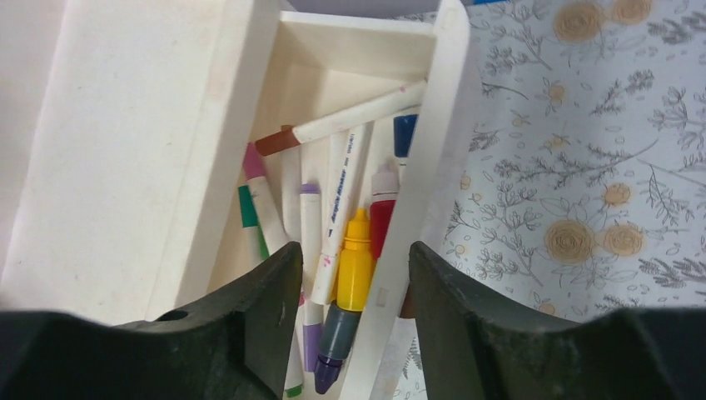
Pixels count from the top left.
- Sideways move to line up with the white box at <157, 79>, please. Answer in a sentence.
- Compared with the fingertips, the white box at <157, 79> sits off to the side by 11.2 cm left.
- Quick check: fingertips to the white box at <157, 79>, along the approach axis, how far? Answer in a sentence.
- Along where the gripper points, the separation between its tips and the white box at <157, 79> is 10.1 cm.
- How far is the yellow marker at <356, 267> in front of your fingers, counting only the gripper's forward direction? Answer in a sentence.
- Counting only the direction the gripper points, the yellow marker at <356, 267> is ahead of the jaw tips by 2.5 cm.
